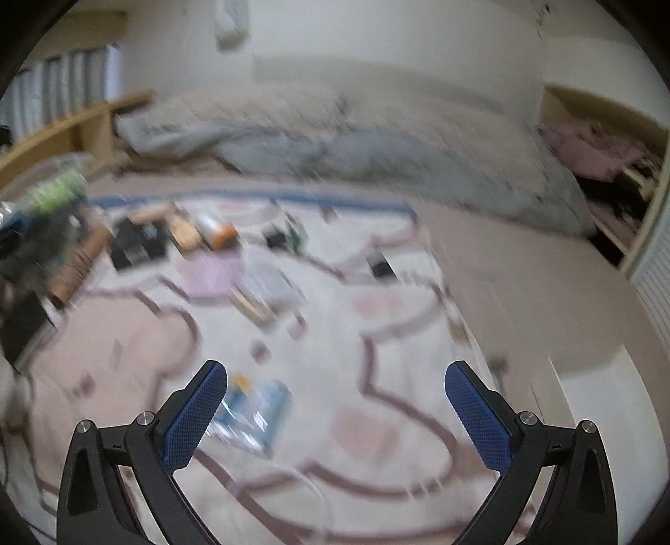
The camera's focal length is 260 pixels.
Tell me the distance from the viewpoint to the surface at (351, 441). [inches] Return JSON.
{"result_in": 7.5}

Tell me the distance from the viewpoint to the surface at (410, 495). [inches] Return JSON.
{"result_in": 6.1}

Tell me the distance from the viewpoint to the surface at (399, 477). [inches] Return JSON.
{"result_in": 6.6}

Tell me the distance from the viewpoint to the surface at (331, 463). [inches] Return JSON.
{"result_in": 6.9}

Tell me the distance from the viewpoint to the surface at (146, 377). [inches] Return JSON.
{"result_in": 7.9}

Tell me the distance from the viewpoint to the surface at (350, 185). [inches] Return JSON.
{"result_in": 26.3}

